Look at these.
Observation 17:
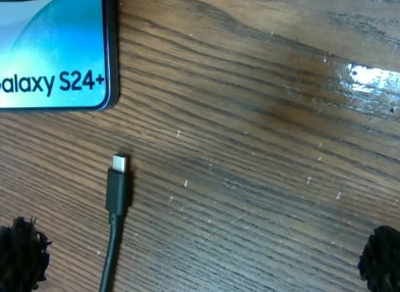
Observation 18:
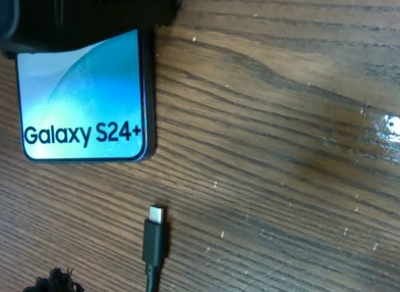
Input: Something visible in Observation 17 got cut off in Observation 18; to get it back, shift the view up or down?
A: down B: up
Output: A
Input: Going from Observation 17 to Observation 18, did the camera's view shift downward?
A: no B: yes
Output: A
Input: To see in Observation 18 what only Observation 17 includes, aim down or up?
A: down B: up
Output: A
